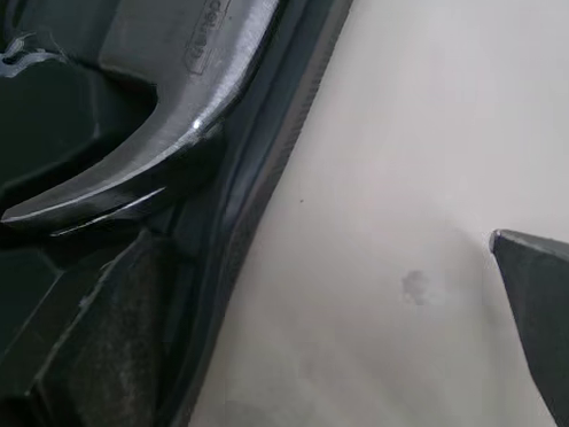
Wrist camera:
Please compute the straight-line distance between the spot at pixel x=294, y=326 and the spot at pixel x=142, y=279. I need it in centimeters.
4.1 cm.

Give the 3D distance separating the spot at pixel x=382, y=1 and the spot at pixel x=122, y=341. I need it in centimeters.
10.8 cm.

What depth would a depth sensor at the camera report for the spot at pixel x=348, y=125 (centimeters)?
11.5 cm.

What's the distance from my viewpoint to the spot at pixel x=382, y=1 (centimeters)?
12.4 cm.

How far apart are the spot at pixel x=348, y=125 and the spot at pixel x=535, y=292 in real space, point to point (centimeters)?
5.9 cm.

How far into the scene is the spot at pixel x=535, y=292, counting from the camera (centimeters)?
8.0 cm.

